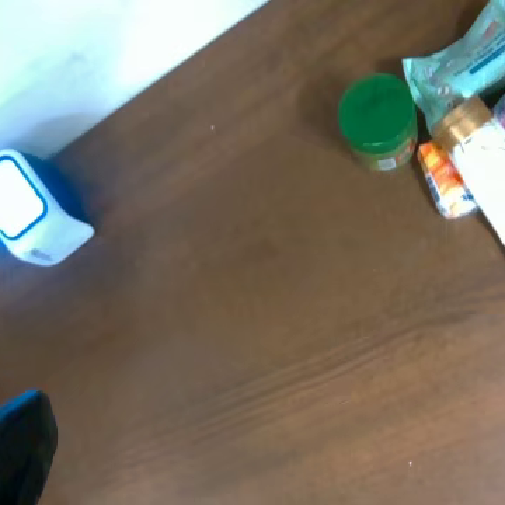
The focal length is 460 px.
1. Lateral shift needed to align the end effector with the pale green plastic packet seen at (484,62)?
186 millimeters right.
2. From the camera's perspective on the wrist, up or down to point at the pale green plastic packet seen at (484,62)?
Up.
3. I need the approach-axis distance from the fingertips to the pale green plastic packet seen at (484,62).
Approx. 380 millimeters.
